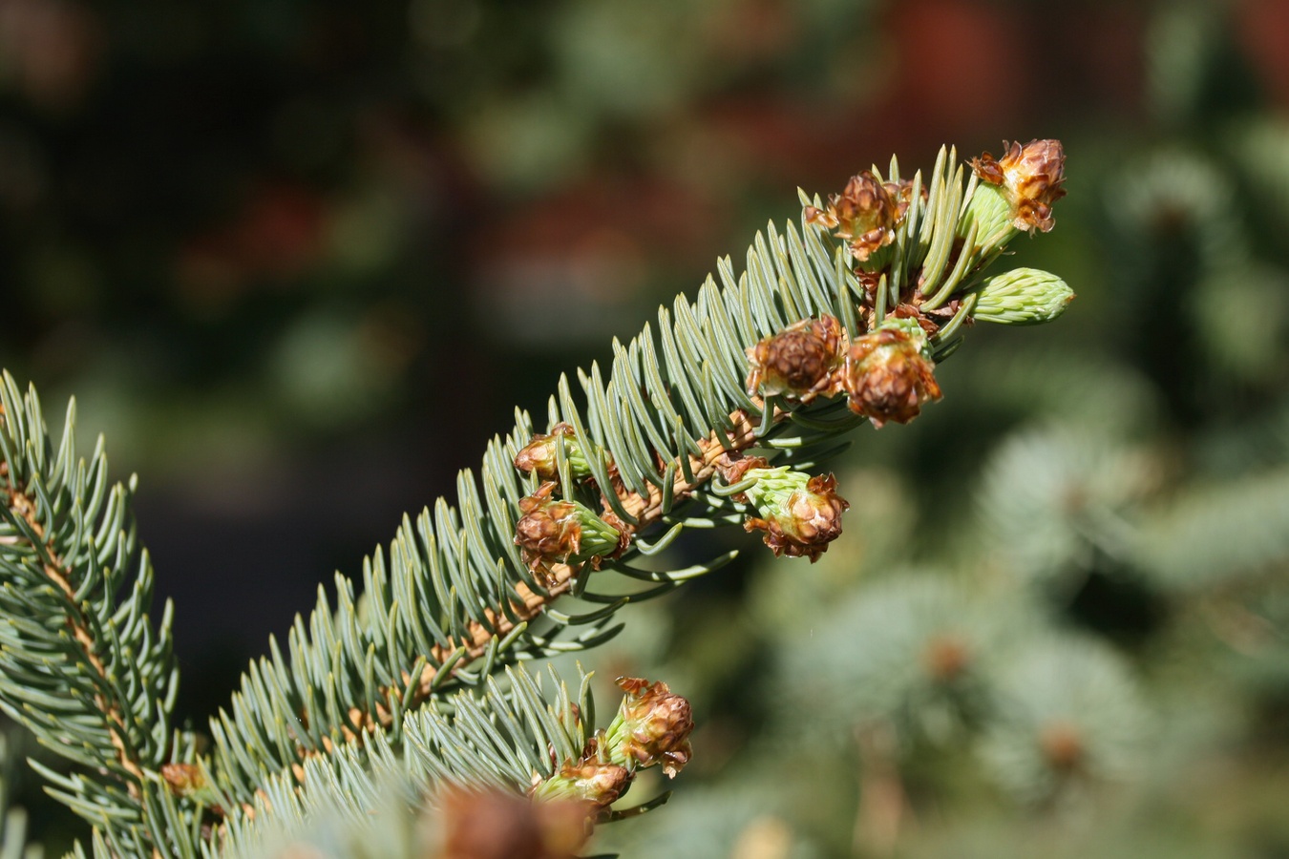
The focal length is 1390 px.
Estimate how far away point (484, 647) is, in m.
0.19
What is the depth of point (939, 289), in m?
0.17
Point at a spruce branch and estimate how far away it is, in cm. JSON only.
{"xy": [648, 456], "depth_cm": 18.0}
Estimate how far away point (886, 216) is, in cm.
16.7
